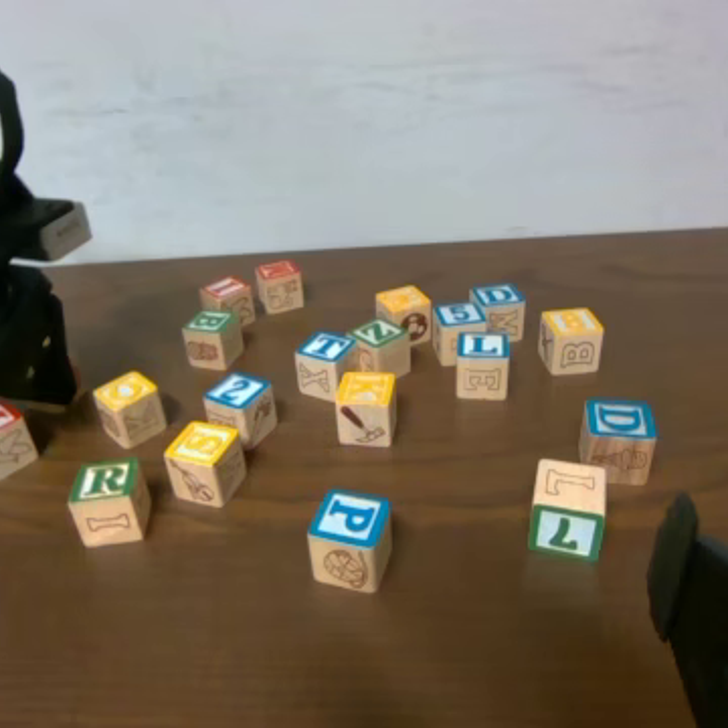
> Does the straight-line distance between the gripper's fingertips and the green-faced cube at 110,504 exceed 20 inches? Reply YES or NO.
NO
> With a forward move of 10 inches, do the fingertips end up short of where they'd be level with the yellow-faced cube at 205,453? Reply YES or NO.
NO
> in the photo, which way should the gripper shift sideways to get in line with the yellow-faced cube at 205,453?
Left
